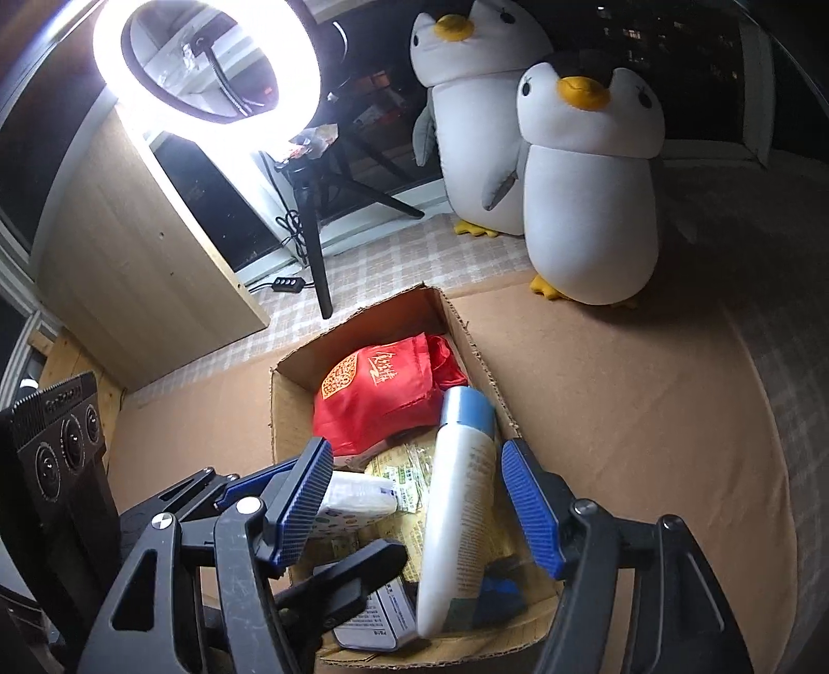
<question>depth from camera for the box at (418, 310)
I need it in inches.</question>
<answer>10.8 in</answer>
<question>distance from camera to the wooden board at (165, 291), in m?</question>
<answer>0.370 m</answer>
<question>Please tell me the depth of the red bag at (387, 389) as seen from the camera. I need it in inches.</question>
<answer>8.4 in</answer>
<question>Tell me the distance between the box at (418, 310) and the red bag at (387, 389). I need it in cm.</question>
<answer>9.0 cm</answer>
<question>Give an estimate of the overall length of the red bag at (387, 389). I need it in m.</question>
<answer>0.118 m</answer>
